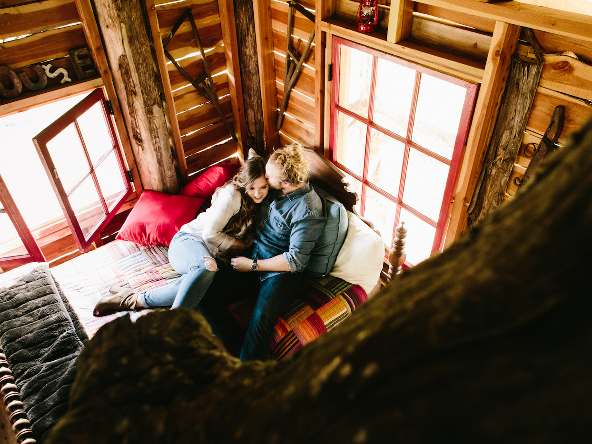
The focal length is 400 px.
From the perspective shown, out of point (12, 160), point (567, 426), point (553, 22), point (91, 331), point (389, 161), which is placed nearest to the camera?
point (567, 426)

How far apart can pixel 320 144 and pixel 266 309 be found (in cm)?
159

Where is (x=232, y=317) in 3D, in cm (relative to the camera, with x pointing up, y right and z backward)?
(-64, -42, -262)

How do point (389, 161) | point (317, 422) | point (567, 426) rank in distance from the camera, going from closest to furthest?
point (567, 426), point (317, 422), point (389, 161)

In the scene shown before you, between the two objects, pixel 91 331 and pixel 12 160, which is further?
pixel 12 160

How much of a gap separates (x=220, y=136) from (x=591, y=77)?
3222mm

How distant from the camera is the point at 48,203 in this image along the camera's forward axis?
17.1 feet

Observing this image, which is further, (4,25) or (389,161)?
(389,161)

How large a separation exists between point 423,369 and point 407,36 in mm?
2407

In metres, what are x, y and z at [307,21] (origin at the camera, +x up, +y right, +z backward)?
(1.54, 0.08, -3.04)

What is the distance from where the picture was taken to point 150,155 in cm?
350

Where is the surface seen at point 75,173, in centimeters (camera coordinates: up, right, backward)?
(39, -179, -317)

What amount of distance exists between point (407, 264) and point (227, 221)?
1414 millimetres

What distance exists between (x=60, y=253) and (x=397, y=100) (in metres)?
4.32

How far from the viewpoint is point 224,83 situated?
3.93 meters

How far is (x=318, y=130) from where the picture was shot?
3340 millimetres

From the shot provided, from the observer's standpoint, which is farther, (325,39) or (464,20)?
(325,39)

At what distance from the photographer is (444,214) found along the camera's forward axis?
2.59 metres

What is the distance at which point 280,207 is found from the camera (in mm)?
2715

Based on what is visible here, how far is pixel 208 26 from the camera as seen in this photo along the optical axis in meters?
3.56

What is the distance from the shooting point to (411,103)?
2515 millimetres

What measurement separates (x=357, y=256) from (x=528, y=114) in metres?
1.31

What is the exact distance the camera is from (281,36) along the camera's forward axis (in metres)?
3.41
